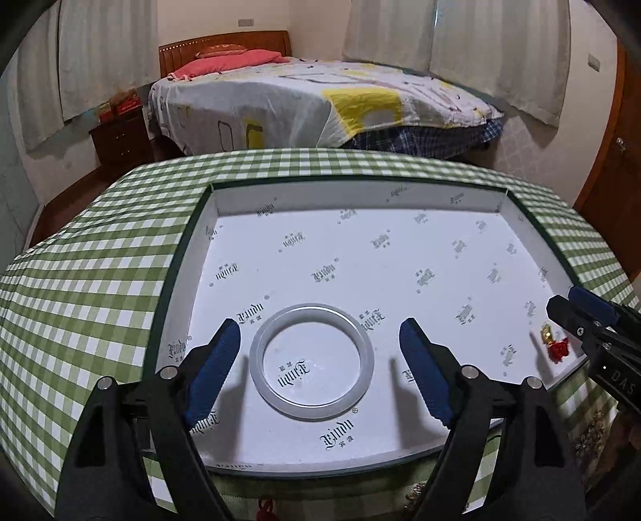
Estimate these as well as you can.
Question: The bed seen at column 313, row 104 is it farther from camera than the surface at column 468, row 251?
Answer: Yes

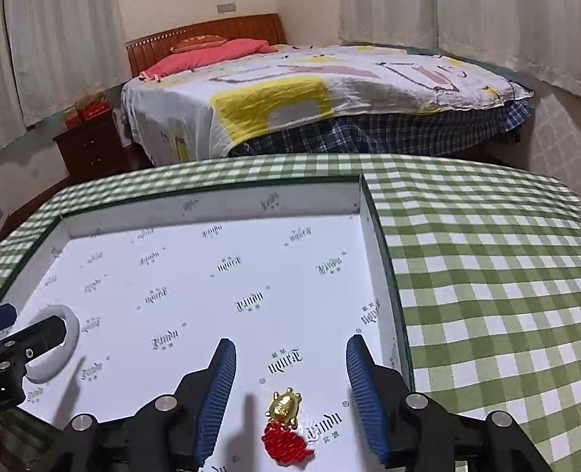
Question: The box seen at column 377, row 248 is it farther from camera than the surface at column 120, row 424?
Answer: Yes

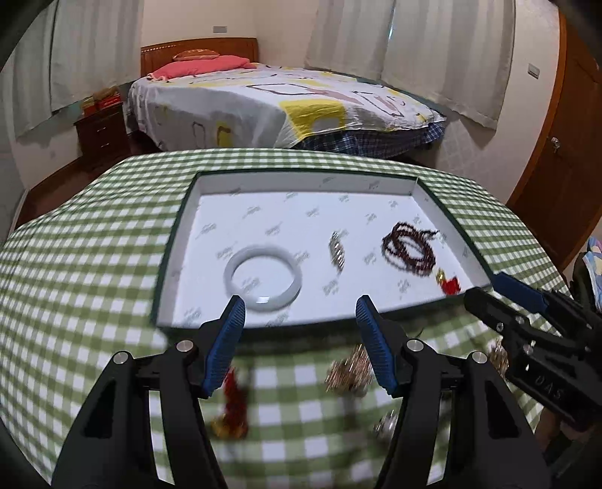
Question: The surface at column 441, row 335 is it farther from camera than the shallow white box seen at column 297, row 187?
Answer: No

